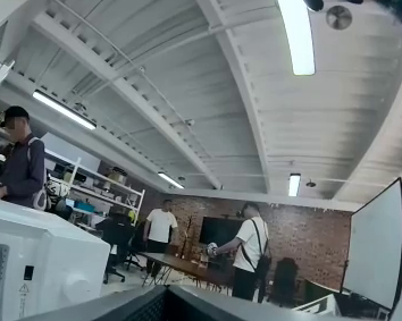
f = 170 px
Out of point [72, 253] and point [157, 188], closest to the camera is point [72, 253].
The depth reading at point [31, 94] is 7.1 feet.
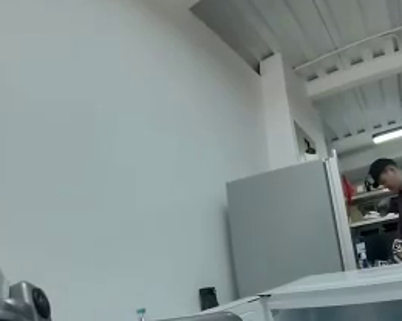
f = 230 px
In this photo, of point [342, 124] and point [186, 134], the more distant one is point [342, 124].
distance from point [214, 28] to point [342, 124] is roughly 7.3 feet
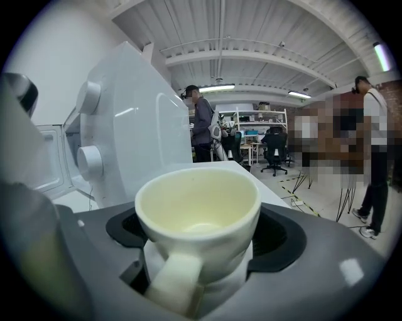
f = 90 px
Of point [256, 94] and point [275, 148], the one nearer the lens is point [275, 148].
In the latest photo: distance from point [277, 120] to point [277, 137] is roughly 6.6 feet
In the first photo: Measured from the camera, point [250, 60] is 6.0 feet away.
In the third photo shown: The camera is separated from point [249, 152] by 6.8 feet.
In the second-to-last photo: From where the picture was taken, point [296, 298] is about 1.1 feet away.
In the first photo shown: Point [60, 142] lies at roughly 10.5 feet from the camera.
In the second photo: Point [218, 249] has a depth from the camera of 3.6 feet.
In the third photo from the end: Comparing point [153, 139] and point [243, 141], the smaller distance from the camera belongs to point [243, 141].
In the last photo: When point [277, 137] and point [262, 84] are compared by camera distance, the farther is point [262, 84].
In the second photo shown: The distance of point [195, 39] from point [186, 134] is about 2.5 feet.
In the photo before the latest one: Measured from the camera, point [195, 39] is 5.3 feet away.
